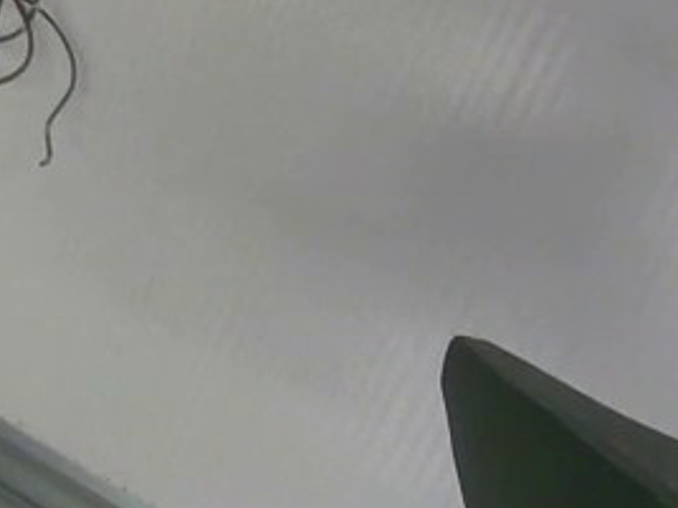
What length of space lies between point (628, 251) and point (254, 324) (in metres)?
0.11

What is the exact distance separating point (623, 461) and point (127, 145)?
237 millimetres

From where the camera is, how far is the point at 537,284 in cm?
28.6

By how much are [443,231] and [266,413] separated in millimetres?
81

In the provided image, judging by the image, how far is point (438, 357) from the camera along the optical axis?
297mm

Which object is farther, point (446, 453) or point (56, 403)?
point (56, 403)

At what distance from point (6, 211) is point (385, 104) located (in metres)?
0.13

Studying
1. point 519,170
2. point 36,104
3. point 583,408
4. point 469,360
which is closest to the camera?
point 583,408

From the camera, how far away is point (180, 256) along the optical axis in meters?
0.31

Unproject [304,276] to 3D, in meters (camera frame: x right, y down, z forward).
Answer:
(-0.011, 0.007, 0.302)

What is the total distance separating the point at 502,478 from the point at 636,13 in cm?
17.5

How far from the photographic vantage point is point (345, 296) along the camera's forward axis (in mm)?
300

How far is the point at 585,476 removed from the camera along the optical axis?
4.07 inches

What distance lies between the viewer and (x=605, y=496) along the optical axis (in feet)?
0.33

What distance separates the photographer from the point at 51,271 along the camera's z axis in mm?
324

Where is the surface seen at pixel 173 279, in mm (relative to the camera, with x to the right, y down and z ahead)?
(-53, 8, 313)

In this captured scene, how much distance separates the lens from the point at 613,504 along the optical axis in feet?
0.32

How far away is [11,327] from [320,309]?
0.11 metres

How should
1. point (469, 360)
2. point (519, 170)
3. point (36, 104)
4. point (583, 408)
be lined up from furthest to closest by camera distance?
point (36, 104) → point (519, 170) → point (469, 360) → point (583, 408)

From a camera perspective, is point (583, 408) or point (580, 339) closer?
point (583, 408)

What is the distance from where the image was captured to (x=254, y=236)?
0.998 feet

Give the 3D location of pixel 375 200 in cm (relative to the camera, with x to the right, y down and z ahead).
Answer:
(1.0, -1.5, 29.3)

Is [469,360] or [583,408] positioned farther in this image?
[469,360]
